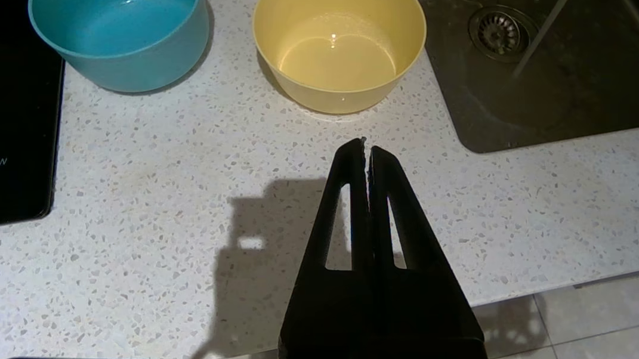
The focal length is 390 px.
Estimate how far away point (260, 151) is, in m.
0.292
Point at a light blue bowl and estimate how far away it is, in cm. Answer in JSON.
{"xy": [118, 3], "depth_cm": 32.9}
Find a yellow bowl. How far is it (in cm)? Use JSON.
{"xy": [338, 21], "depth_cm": 33.4}
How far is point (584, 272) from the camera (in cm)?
26.5
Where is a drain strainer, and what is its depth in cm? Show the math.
Location: (500, 27)
Edge pixels: (473, 14), (525, 48)
Size in the image = sqrt((525 - 473)^2 + (48 - 14)^2) = 62 px
True size: about 5.7 cm
Distance from the camera = focal length * true size / size in the image = 390 * 5.7 / 62 = 35.9 cm
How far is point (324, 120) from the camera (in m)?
0.303
